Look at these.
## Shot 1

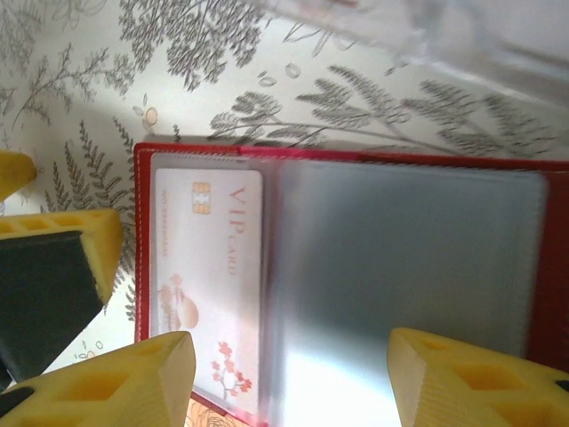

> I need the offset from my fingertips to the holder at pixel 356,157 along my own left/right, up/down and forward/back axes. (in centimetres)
Right 2.0cm, up 4.3cm, forward 3.1cm.
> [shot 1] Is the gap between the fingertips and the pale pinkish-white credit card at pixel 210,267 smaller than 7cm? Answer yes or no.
Yes.
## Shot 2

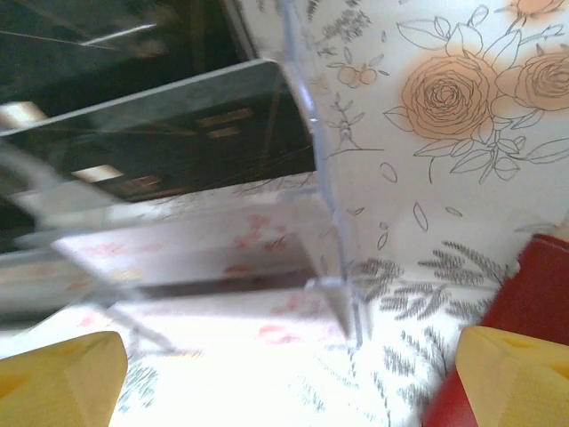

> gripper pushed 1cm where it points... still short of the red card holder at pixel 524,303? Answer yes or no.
Yes.
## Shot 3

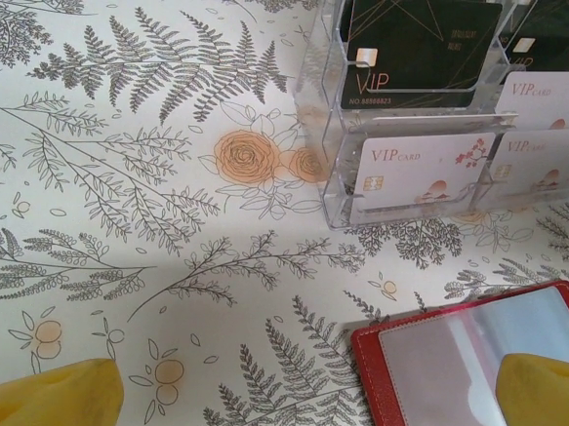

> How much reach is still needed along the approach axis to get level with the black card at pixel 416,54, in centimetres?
Approximately 15.1cm.
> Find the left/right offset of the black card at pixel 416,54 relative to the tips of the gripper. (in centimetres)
Right 5.8cm.
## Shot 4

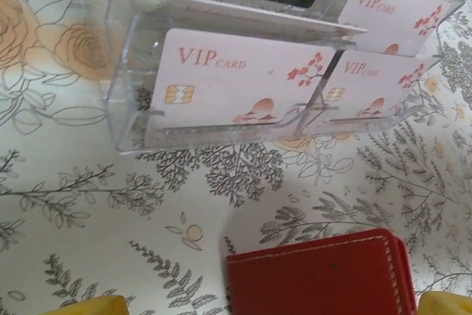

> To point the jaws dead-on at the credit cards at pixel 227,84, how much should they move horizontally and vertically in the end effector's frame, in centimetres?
Left 1.9cm, up 4.0cm.
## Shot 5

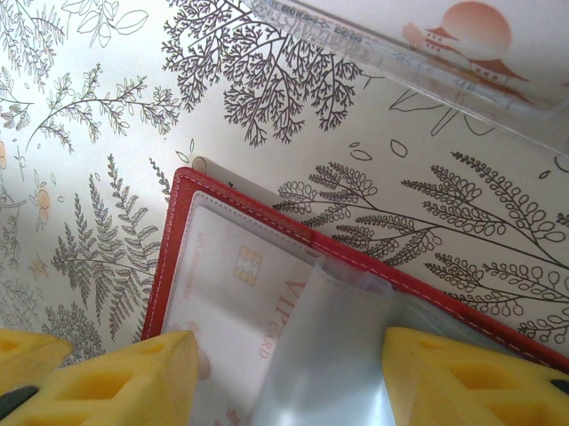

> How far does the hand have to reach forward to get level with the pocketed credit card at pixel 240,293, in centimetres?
Approximately 2.6cm.
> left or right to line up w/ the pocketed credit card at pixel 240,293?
Left.
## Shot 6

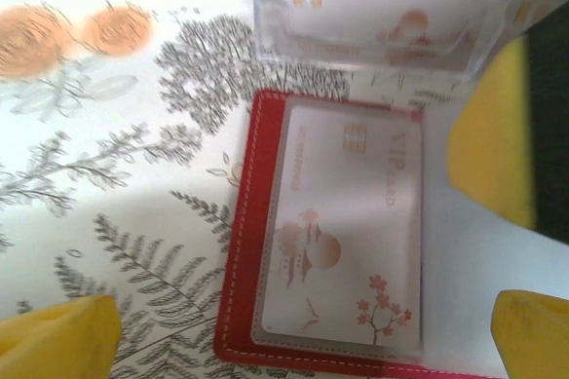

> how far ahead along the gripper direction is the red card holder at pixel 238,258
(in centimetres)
Approximately 4.3cm.
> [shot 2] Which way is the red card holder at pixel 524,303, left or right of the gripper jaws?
Right.
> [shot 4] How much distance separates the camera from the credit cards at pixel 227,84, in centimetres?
Approximately 15.4cm.
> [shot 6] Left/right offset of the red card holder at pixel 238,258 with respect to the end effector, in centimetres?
Left 2.4cm.
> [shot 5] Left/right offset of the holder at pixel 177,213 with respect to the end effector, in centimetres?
Left 4.3cm.
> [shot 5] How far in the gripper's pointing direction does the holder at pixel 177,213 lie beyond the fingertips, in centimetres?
Approximately 5.1cm.
